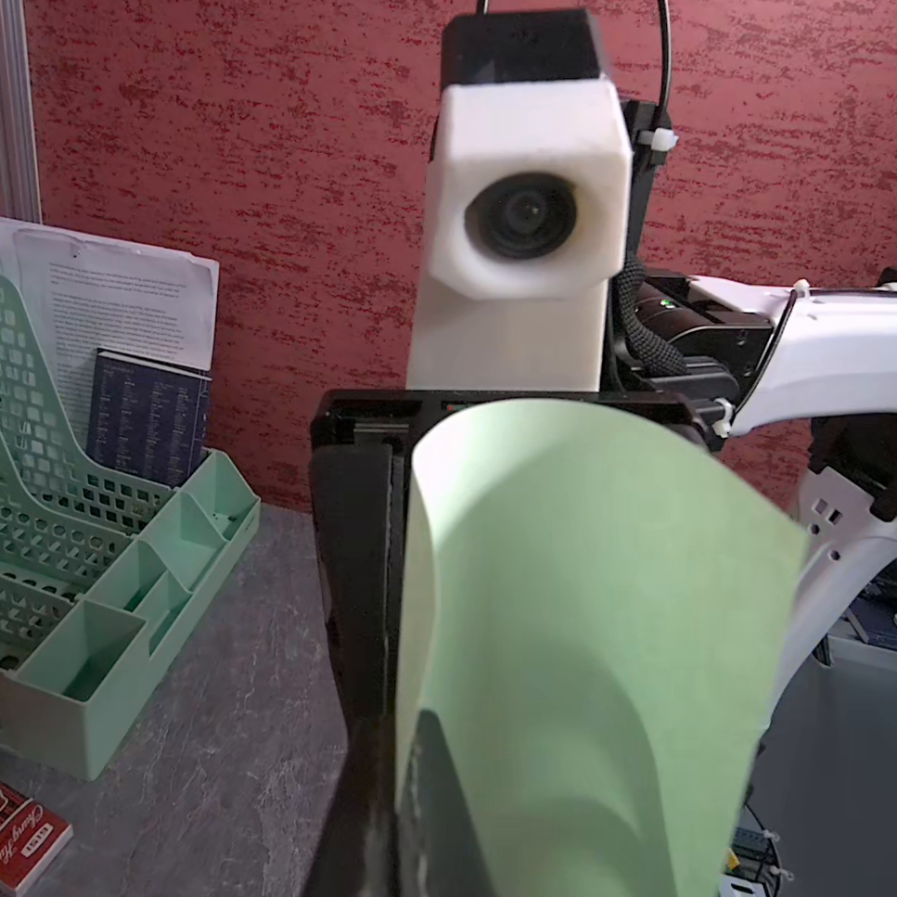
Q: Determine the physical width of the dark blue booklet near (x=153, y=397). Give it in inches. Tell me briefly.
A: Roughly 5.2 inches.
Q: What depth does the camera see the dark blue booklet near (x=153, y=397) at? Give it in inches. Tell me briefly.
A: Estimated at 27.7 inches.
